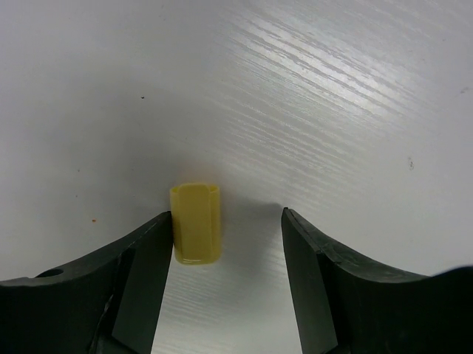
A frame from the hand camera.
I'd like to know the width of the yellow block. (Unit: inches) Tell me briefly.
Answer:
Maybe 0.9 inches.
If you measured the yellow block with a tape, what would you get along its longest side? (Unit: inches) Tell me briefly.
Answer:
Maybe 1.6 inches.
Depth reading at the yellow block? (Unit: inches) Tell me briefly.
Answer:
5.5 inches.
